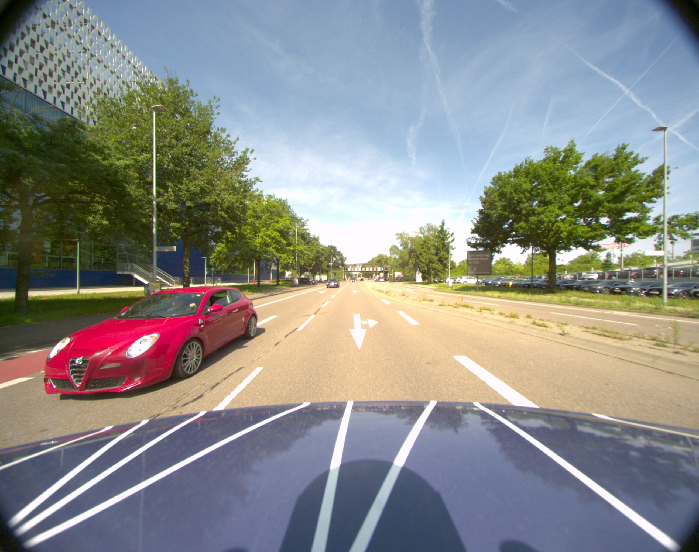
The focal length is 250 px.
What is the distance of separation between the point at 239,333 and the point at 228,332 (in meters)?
0.59

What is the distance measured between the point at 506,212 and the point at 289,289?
25.0m

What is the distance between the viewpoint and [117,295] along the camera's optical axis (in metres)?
19.6

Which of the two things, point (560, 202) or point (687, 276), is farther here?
point (687, 276)

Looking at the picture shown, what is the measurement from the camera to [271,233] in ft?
107

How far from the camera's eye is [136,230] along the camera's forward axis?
504 inches

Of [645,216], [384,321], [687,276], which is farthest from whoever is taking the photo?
[687,276]

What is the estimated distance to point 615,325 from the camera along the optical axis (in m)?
8.40

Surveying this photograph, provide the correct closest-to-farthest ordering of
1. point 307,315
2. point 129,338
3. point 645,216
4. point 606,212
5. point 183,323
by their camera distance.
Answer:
point 129,338 → point 183,323 → point 307,315 → point 606,212 → point 645,216

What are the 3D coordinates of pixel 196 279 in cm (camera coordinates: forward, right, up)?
(4279, -2696, -8)

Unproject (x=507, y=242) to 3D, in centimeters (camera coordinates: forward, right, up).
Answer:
(2654, 1700, 390)

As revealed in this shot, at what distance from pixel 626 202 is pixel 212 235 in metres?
31.1

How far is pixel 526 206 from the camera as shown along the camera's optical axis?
19609 millimetres

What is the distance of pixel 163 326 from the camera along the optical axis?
162 inches

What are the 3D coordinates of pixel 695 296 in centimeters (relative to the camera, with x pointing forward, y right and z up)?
(1555, 2184, -113)

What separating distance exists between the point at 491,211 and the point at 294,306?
19719mm

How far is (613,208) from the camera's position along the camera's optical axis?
57.7 ft

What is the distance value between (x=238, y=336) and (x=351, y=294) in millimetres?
18283

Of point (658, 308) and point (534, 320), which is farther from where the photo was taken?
point (658, 308)

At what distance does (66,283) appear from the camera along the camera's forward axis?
77.8 ft

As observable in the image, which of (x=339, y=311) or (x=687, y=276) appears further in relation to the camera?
(x=687, y=276)

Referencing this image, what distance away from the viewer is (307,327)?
830cm

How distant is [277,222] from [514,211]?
28.6m
